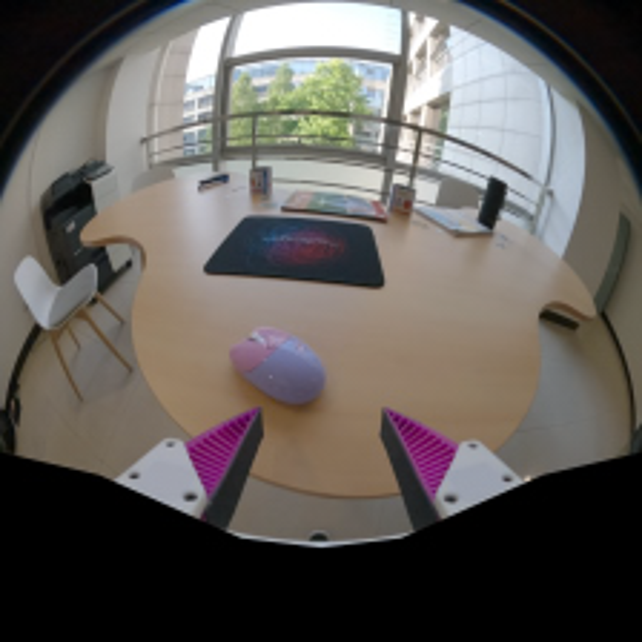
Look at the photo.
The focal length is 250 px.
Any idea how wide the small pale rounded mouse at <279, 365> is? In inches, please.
2.2
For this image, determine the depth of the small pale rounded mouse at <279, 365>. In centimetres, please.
21.7
